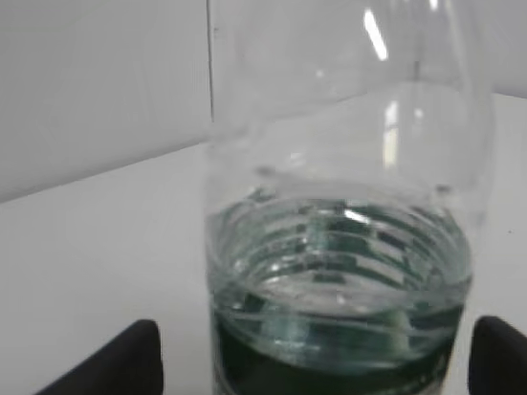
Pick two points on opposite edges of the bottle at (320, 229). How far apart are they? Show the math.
True size ~ 17.4 cm
Endpoints: (207, 229), (479, 229)
Size in the image = 479 - 207 = 272 px
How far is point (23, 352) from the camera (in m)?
0.193
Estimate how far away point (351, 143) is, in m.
0.454
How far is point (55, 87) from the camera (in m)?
0.315
